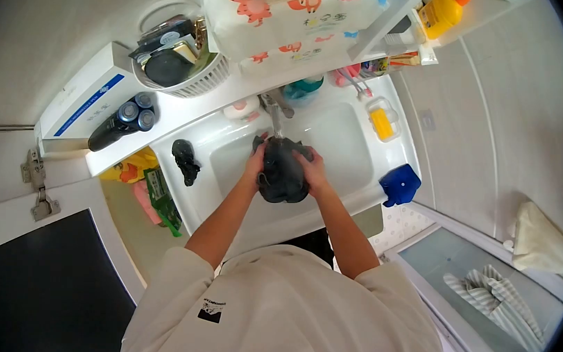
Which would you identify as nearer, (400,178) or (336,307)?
(336,307)

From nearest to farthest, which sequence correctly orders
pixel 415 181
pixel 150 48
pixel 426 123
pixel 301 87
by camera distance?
pixel 150 48 → pixel 301 87 → pixel 426 123 → pixel 415 181

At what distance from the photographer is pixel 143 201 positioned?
0.85 metres

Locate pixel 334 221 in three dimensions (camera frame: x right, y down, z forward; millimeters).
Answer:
(122, 104, 475)

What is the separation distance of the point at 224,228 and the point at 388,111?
2.006 feet

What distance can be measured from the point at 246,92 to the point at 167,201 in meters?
0.62

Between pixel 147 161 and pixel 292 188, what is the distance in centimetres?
48.8

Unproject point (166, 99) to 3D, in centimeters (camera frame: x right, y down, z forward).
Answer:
(-17.0, -11.3, 27.3)

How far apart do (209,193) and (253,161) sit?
211 millimetres

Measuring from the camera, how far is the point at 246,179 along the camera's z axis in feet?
1.78

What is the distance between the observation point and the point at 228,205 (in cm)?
49.5

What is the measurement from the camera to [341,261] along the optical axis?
0.45 m

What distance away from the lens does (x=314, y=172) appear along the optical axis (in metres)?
0.53

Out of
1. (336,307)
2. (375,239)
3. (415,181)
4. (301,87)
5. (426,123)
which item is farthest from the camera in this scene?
(375,239)

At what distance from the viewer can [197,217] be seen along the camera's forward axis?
66.2cm

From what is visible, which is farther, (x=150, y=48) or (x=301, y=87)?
(x=301, y=87)

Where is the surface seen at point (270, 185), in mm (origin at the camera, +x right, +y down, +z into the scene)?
(-26, 25, 529)

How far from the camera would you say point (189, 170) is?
23.63 inches

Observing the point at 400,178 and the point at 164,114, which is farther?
the point at 400,178

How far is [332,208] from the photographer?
1.612 feet

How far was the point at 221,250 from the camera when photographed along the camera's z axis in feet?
1.44

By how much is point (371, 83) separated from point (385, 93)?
0.06 m

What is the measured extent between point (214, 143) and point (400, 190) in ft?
2.04
